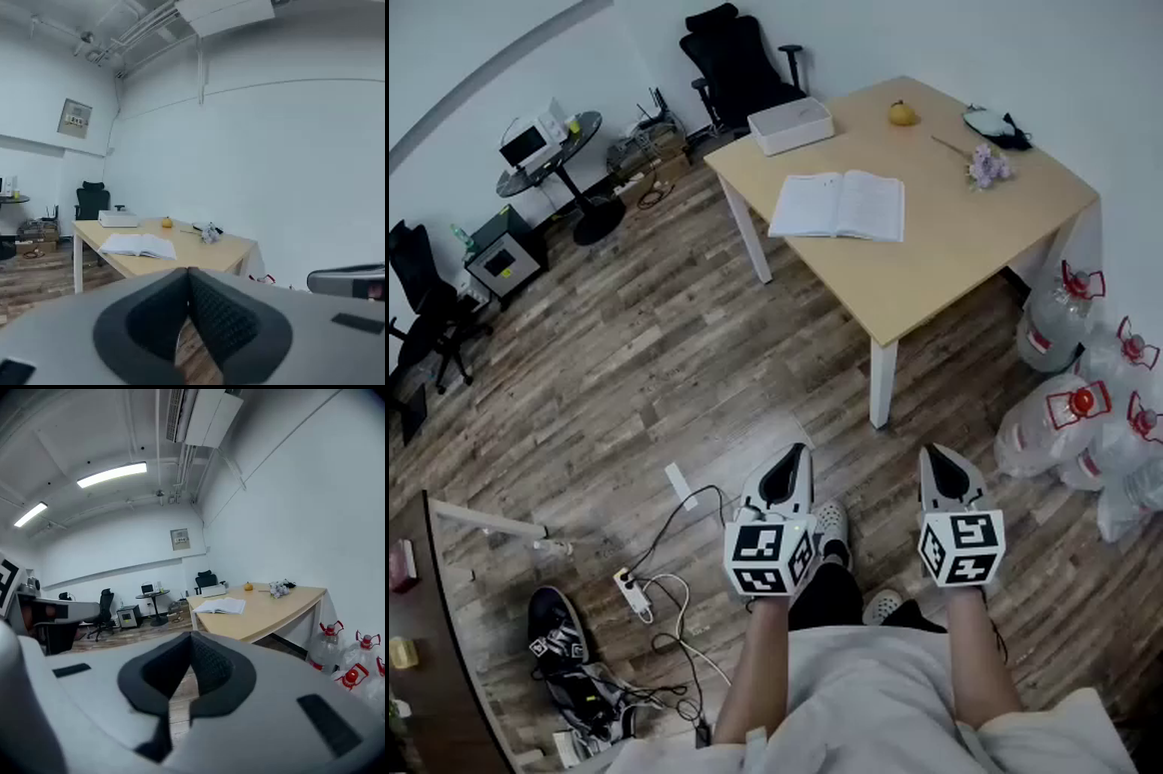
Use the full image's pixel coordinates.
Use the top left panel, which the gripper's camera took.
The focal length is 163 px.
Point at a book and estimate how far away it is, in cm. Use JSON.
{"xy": [141, 247], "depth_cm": 75.0}
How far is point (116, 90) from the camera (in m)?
2.627
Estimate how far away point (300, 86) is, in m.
1.052
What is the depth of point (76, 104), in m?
2.158
